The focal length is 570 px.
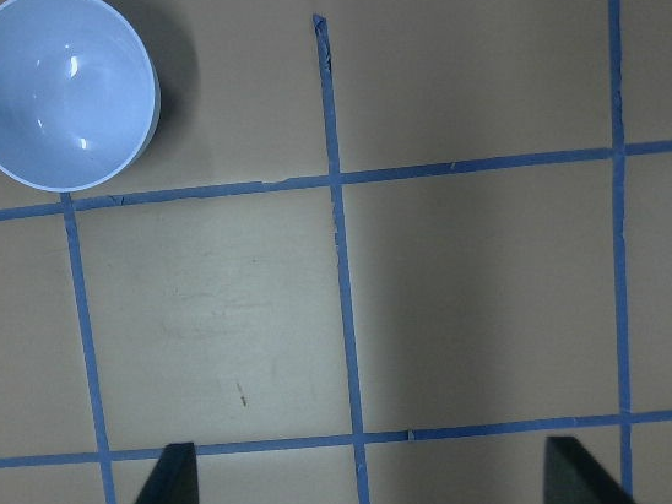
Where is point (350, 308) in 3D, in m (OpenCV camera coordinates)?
(0.013, 0.051, 0.512)

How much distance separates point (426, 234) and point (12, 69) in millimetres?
369

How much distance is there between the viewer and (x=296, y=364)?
1.705 feet

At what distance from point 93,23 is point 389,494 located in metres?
0.482

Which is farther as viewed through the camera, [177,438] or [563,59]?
[177,438]

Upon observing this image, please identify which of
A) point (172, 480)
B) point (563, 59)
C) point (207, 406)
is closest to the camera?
point (172, 480)

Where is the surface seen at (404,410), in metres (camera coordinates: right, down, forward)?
(0.062, 0.145, 0.523)

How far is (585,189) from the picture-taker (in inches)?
19.37

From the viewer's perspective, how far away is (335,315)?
0.513 m

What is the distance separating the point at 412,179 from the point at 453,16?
138 millimetres

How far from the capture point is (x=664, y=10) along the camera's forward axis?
46.7 centimetres

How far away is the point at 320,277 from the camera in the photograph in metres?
0.508

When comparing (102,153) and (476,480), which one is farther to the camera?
(476,480)

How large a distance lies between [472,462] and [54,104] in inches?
19.29

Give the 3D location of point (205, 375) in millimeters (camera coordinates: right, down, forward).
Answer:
(-121, 114, 523)

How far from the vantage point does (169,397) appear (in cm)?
52.7

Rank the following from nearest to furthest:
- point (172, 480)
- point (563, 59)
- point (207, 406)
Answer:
point (172, 480)
point (563, 59)
point (207, 406)

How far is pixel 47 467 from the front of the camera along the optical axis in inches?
21.22

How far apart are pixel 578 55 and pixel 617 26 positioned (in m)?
0.037

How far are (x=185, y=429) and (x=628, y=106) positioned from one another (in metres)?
0.483

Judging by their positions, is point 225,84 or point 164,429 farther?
point 164,429

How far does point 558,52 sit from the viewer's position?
1.566ft

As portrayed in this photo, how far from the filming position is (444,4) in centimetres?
47.4
